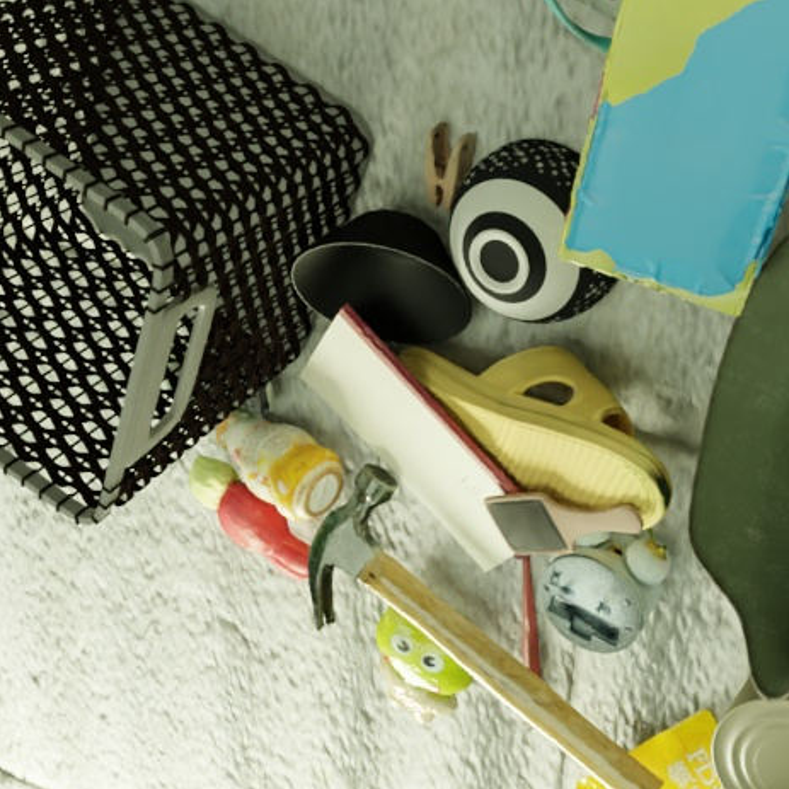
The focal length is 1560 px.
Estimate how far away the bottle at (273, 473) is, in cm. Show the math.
Edge pixels: (225, 420), (336, 506)
True size across the line of sight ≈ 10.9 cm
Apparent size = √((336 - 225)² + (506 - 420)²) = 140 px
Depth = focal length × true size / apparent size = 1560 × 10.9 / 140 = 121.5 cm
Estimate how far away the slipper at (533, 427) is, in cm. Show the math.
Edge pixels: (399, 353), (663, 517)
True size across the line of sight ≈ 21.2 cm
Apparent size = √((663 - 399)² + (517 - 353)²) = 311 px
Depth = focal length × true size / apparent size = 1560 × 21.2 / 311 = 106.3 cm
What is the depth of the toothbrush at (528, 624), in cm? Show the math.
Edge pixels: (528, 556), (532, 674)
True size across the line of sight ≈ 9.1 cm
Apparent size = √((532 - 528)² + (674 - 556)²) = 118 px
Depth = focal length × true size / apparent size = 1560 × 9.1 / 118 = 120.3 cm
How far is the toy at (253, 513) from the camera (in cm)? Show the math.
Edge pixels: (191, 465), (307, 575)
True size across the line of sight ≈ 12.9 cm
Apparent size = √((307 - 191)² + (575 - 465)²) = 160 px
Depth = focal length × true size / apparent size = 1560 × 12.9 / 160 = 125.8 cm
